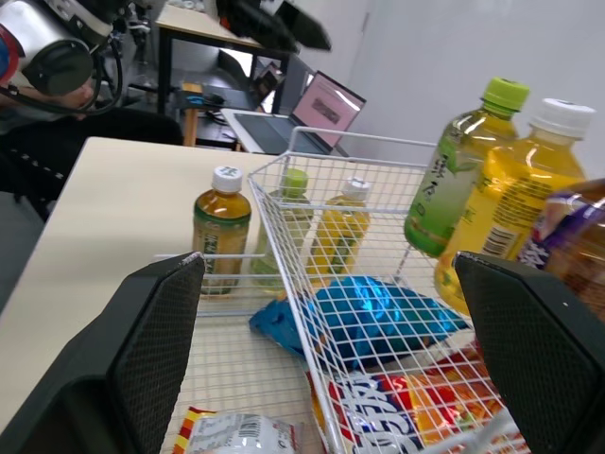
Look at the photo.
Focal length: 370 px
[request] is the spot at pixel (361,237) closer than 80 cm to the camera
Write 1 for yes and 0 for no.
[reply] 1
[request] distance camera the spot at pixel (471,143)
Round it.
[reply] Approximately 0.28 m
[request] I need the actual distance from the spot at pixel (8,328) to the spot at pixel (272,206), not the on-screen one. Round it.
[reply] Approximately 0.27 m
